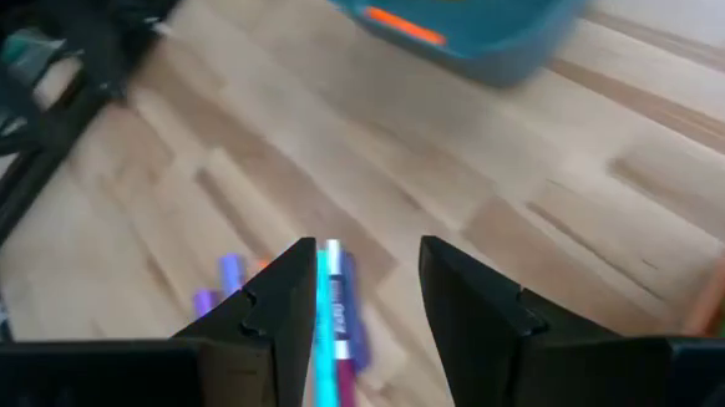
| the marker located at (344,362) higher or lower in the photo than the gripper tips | lower |
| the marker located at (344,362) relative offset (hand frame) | 3 millimetres left / 169 millimetres down / 133 millimetres forward |
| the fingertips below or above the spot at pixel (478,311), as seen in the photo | above |
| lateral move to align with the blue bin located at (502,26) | 122 millimetres right |
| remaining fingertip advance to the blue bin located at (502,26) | 245 millimetres |
